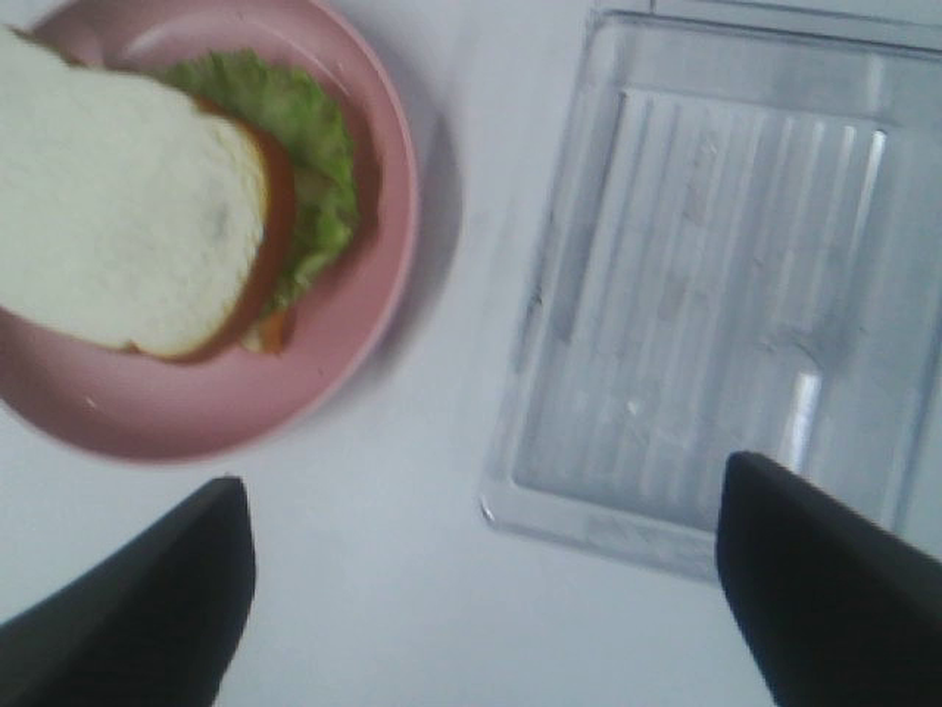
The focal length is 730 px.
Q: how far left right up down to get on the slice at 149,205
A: 0.113 m left; 0.018 m up
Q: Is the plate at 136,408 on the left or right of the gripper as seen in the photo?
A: left
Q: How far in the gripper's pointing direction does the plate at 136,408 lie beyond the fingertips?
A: 0.181 m
